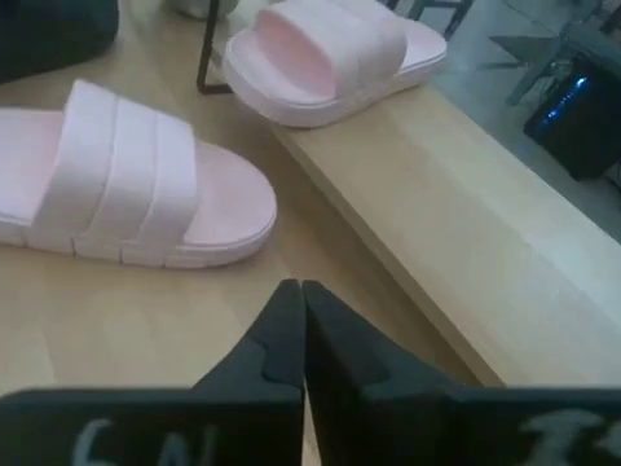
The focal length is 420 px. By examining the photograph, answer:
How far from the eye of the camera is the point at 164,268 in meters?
0.244

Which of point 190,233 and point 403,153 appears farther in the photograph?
point 403,153

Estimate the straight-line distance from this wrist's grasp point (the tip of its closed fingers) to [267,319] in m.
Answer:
0.032

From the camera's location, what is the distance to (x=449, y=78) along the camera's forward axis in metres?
2.918

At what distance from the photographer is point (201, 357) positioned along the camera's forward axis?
0.718ft

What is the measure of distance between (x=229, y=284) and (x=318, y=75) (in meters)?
0.157

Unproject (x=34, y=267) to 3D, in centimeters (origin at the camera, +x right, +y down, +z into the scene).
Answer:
(-14.9, 1.9, 21.4)

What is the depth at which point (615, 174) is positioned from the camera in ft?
8.982

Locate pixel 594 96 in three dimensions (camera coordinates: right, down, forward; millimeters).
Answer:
(1580, -764, 2514)

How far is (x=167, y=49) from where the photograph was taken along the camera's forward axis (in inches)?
15.38

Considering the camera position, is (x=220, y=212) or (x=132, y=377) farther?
(x=220, y=212)

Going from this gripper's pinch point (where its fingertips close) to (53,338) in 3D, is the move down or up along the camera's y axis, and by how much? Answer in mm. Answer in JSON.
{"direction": "down", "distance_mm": 34}

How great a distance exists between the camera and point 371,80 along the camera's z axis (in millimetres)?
331

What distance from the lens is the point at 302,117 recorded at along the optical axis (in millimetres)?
287

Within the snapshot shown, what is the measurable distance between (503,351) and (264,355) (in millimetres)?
212

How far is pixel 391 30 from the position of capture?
1.041 ft

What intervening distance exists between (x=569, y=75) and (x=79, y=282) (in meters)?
3.052

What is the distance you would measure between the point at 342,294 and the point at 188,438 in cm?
24.9

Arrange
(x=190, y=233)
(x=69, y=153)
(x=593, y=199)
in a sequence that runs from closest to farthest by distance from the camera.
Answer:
(x=69, y=153)
(x=190, y=233)
(x=593, y=199)

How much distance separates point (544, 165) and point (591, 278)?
256.9 cm

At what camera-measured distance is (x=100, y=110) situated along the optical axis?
8.69 inches

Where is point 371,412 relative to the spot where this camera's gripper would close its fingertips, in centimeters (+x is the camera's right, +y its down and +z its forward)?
(0.9, 0.6, -5.2)

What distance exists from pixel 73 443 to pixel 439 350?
273 mm

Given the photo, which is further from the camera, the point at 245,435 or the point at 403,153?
the point at 403,153

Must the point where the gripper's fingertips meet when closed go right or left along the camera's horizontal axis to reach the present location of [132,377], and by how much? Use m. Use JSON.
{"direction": "left", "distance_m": 0.087}

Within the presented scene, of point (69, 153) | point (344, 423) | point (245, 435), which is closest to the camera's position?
point (245, 435)

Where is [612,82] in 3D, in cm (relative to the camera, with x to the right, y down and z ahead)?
(162.4, -81.6, 243.9)
